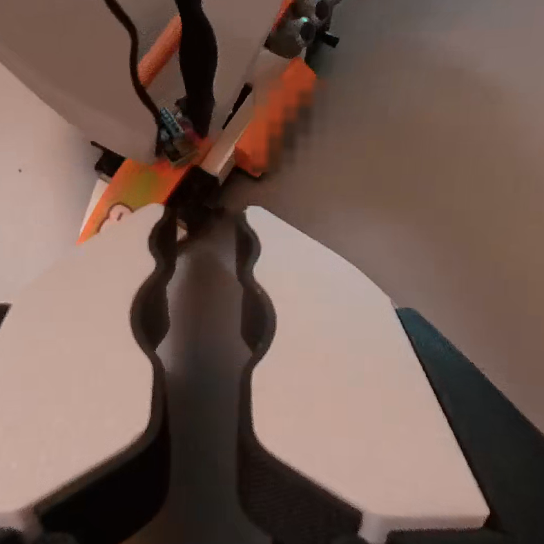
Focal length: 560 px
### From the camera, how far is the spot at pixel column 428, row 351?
approx. 9.0 centimeters

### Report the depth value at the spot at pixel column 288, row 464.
approx. 7.0 centimeters

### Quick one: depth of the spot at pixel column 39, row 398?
approx. 7.4 centimeters

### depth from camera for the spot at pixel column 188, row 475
approx. 14.4 centimeters

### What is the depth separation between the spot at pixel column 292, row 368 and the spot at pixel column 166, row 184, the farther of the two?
approx. 6.4 centimeters

